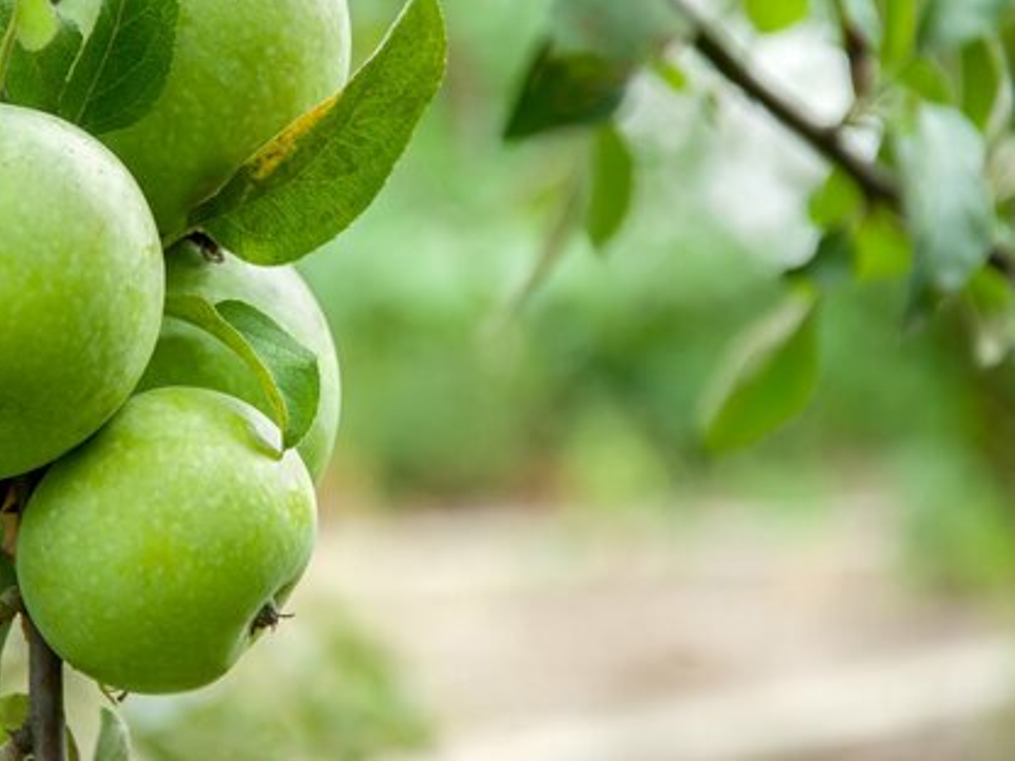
Q1. What is the distance between the camera and the green leaf near <335, 147>?
A1. Its depth is about 56.0 cm.

